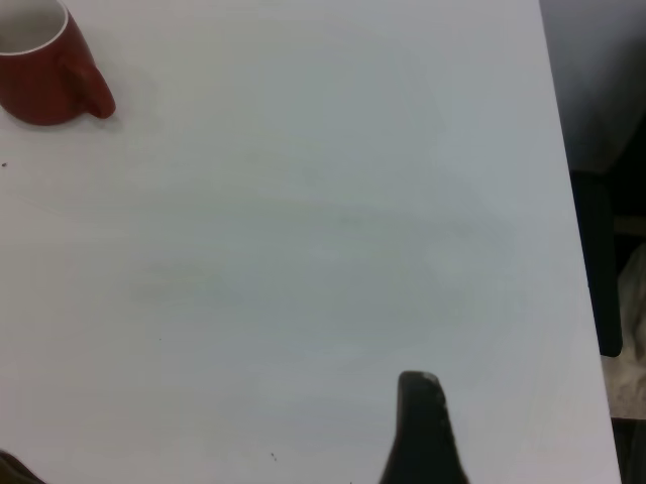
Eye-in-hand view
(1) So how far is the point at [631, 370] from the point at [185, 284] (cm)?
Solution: Roughly 47.5 centimetres.
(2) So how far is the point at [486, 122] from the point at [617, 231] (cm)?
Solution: Roughly 40.5 centimetres.
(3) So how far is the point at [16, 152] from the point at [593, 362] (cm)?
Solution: Roughly 51.3 centimetres.
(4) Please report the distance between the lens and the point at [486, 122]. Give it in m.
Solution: Approximately 0.587 metres.
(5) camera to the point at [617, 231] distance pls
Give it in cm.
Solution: The camera is 87.9 centimetres from the point at [617, 231].
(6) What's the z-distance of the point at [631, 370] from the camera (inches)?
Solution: 25.7 inches or so.
